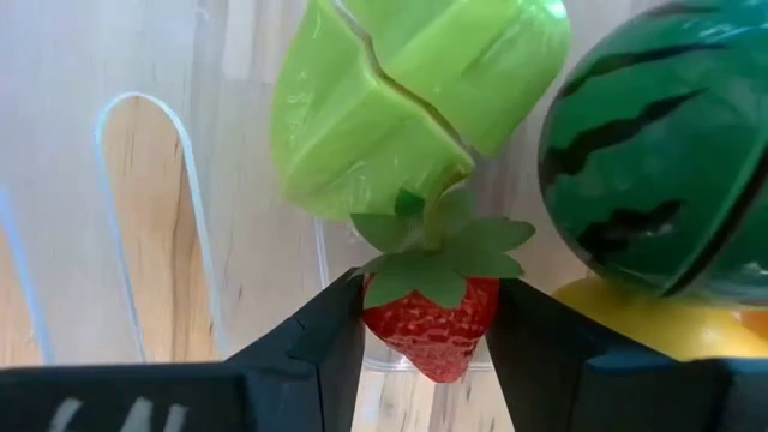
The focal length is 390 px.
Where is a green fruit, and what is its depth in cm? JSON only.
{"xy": [417, 77], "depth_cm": 7.7}
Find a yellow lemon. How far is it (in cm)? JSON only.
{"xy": [689, 331], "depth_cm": 8.3}
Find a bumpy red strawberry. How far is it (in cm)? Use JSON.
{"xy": [433, 334], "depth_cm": 8.4}
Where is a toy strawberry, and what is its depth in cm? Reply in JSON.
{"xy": [430, 301], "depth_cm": 8.3}
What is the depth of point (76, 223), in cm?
13.5
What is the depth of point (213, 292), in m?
0.135
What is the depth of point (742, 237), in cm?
6.4
